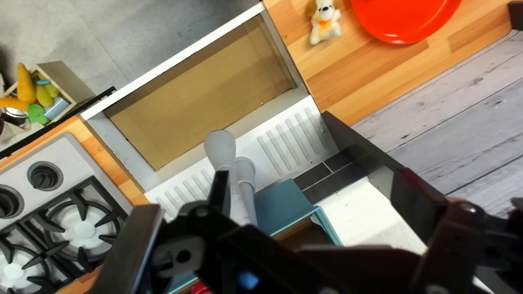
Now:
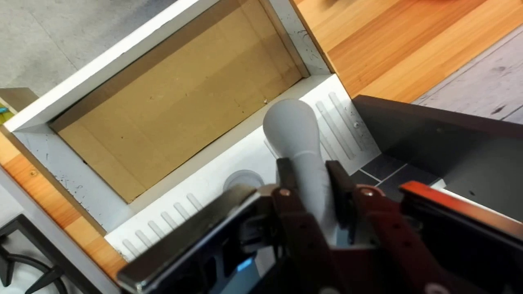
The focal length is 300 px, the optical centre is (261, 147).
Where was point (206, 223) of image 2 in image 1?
on the gripper
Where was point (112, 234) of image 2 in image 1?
[149, 193]
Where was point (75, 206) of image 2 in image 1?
[126, 172]
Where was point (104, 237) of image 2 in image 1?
[144, 194]
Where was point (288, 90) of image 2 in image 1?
[280, 96]
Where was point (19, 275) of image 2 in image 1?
[90, 214]
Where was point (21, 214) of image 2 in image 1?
[93, 176]
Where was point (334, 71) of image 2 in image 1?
[310, 93]
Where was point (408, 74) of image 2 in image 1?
[363, 98]
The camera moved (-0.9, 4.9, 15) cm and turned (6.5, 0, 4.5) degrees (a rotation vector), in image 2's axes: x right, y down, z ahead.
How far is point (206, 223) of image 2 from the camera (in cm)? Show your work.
Same point in image 1: it moves with the camera, so can't triangulate
Depth ≈ 10.5 cm
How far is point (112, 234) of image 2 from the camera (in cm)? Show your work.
Same point in image 1: (149, 193)
Lens distortion: small
Without the rotation = (149, 193) rotated by (-6.5, 0, -4.5) degrees = (151, 238)
Parallax in x = 151 − 112 = 39 px
Pixels from centre = 151 − 261 = -110 px
Depth = (focal length × move right − pixels from centre × move ahead) / parallax = (300 × (-0.9) − (-110) × 15) / 39 = (-270 − (-1650)) / 39 = 1380 / 39 = 35.4 cm
